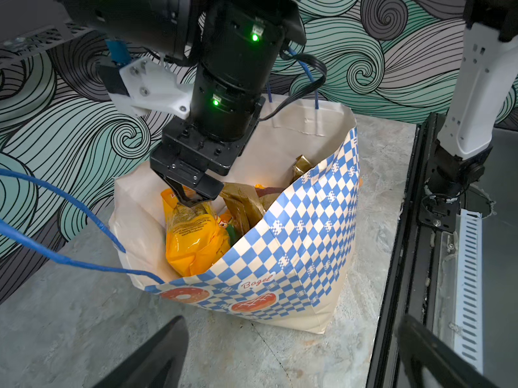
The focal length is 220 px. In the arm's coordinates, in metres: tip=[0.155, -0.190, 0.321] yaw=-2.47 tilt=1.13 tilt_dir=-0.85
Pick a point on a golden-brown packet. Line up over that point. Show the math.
Golden-brown packet: at (245, 204)
Spot straight below the gripper: (312, 365)
Gap right in the picture ≈ -0.084 m
Gap up in the picture ≈ 0.179 m
Picture right, in the arm's axes = (cos(yaw), sin(yaw)) = (cos(-2.47), sin(-2.47)) = (-0.783, -0.622)
Picture up, in the arm's axes = (-sin(yaw), cos(yaw)) = (0.622, -0.783)
Move = gap right × picture right + gap up × picture up = -0.084 × (-0.783, -0.622) + 0.179 × (0.622, -0.783) = (0.177, -0.088) m
New position = tip + move = (0.155, -0.190) + (0.177, -0.088) = (0.332, -0.278) m
Length of the move = √(0.177² + (-0.088)²) = 0.198 m
Lined up before the move (within 0.02 m)? 0.198 ≥ 0.02, so no
